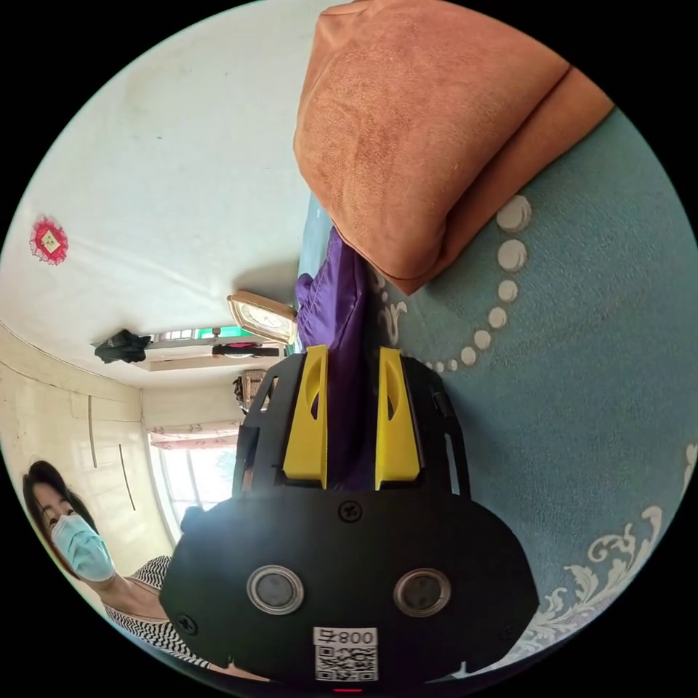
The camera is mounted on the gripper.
distance camera to the spot at pixel column 398, row 321: 8 inches
lens-to-spot at pixel column 246, row 297 distance: 37 inches
the spot at pixel column 488, row 458 distance from viewpoint: 4 inches
lens-to-spot at pixel column 261, row 246 distance: 28 inches
